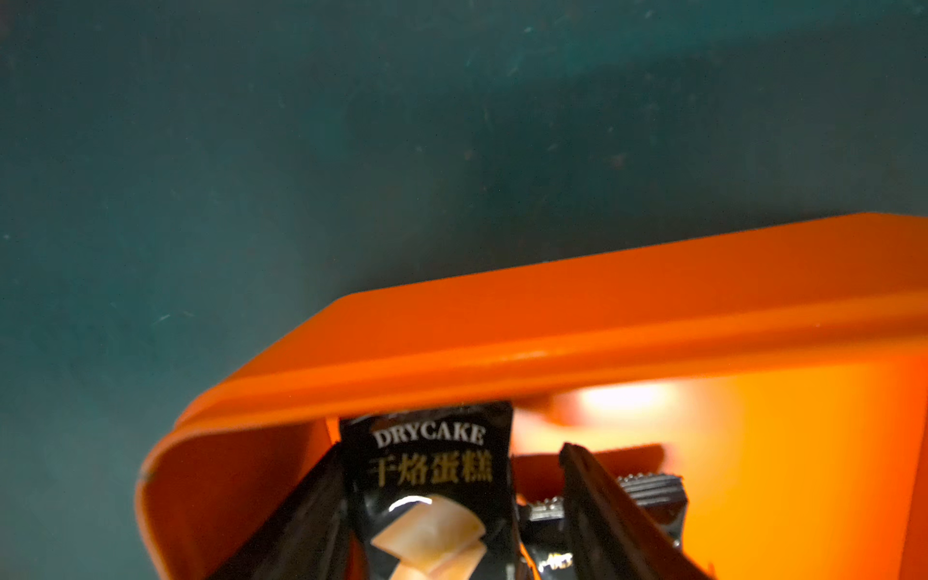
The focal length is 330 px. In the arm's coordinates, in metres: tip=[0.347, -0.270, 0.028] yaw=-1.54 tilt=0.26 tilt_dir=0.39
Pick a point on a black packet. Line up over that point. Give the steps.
Black packet: at (427, 462)
Where the gripper would land: (460, 466)
Gap right in the image ≈ -0.007 m
Gap up in the image ≈ 0.016 m
Image right, in the arm's axes = (cos(yaw), sin(yaw)) = (cos(-1.54), sin(-1.54)) = (0.031, -1.000)
Image up, in the arm's axes = (-sin(yaw), cos(yaw)) = (1.000, 0.031)
Move = gap right × image right + gap up × image up = -0.007 × (0.031, -1.000) + 0.016 × (1.000, 0.031) = (0.016, 0.007) m
Goal = tip + move = (0.347, -0.270) + (0.016, 0.007) = (0.363, -0.263) m
Length of the move = √(0.016² + 0.007²) = 0.017 m
Lined up before the move (within 0.02 m)? 0.017 < 0.02, so yes
